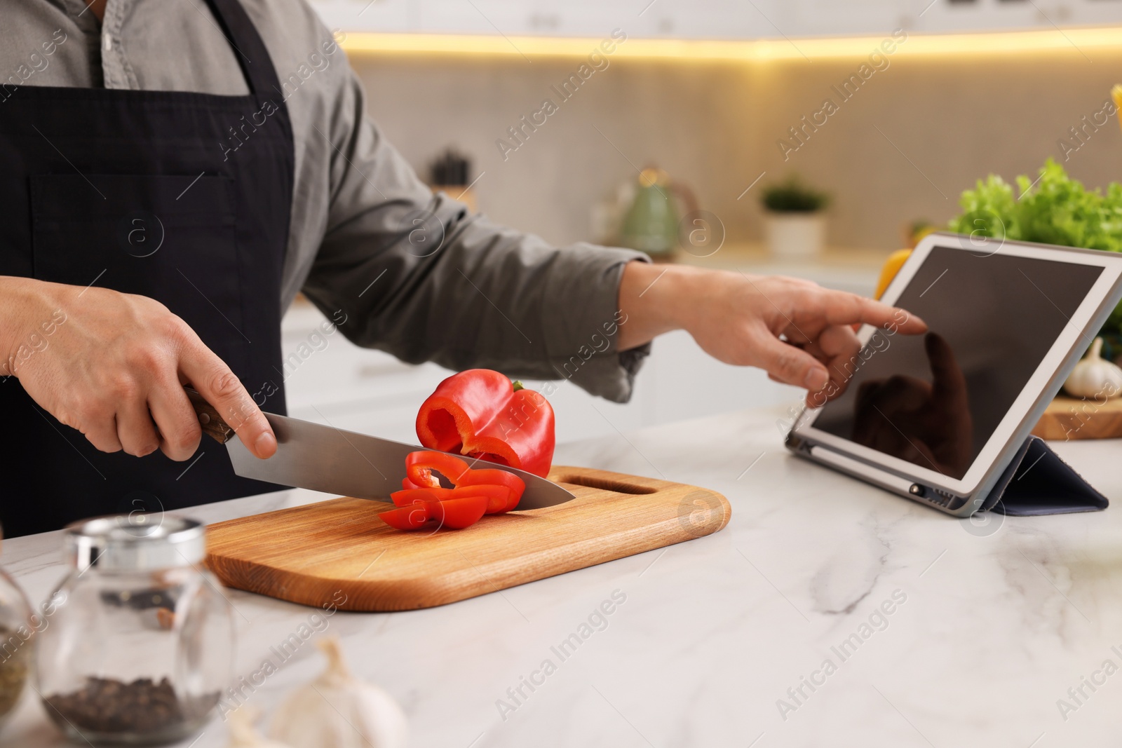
[INFO] the jar lid depth value: 706 millimeters.
[INFO] depth to the point at (1057, 638): 854 millimeters.
[INFO] the chef's knife camera depth: 1016 millimeters.
